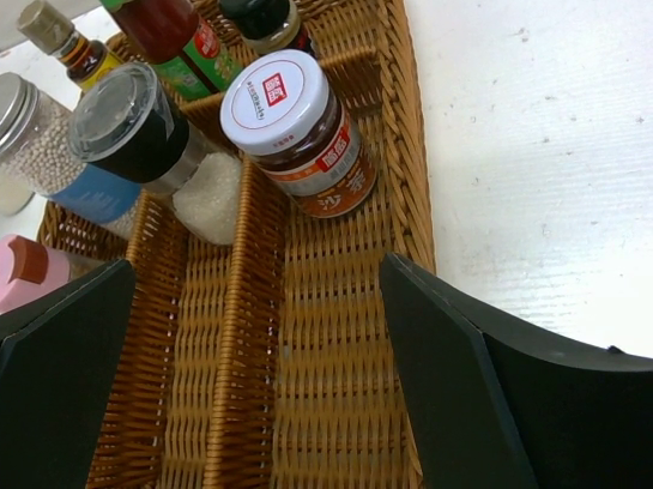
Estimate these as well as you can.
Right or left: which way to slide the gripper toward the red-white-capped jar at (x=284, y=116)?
Right
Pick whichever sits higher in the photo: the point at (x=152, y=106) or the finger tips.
The point at (x=152, y=106)
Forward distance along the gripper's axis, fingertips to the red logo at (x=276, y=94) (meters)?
0.121 m
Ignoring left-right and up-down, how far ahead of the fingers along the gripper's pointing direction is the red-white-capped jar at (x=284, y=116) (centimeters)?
10.5 cm
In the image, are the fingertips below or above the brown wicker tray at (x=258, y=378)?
Above
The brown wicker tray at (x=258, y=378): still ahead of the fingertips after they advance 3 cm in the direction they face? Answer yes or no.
No
